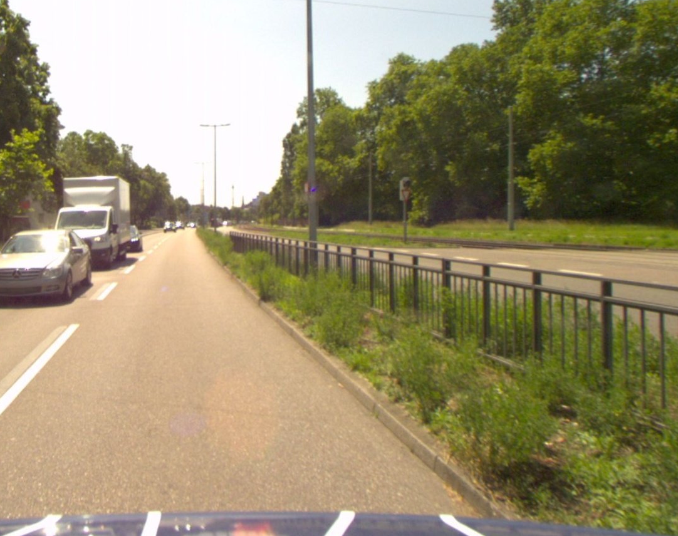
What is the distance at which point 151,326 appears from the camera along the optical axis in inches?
337

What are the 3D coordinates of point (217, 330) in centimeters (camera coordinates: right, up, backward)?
(-186, -95, -846)

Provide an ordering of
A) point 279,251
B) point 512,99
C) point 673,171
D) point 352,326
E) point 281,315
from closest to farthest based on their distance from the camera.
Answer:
point 352,326 → point 281,315 → point 279,251 → point 673,171 → point 512,99

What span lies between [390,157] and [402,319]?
69.4 m

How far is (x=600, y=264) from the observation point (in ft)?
70.0

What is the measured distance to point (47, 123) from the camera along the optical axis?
112ft

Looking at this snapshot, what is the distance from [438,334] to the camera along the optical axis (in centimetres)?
683

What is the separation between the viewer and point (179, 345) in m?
7.35

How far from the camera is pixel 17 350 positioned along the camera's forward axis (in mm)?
6666

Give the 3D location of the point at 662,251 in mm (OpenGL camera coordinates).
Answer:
(12054, 810, -28352)

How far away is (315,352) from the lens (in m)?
6.76

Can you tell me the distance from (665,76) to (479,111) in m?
15.3

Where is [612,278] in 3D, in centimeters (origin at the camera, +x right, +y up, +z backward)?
(645, -18, -1769)

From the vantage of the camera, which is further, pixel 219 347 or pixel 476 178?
pixel 476 178

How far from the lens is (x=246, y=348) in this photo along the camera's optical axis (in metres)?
7.46

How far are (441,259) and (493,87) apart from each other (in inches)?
2028

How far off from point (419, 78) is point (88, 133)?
137 feet

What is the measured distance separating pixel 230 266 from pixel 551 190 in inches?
1990

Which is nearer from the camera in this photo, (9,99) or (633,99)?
(9,99)

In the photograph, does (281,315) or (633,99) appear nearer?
(281,315)

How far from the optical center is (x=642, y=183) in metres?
58.9

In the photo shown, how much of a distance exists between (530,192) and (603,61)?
13.3 m

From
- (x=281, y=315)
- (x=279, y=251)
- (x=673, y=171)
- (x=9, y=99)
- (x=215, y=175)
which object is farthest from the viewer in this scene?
(x=673, y=171)
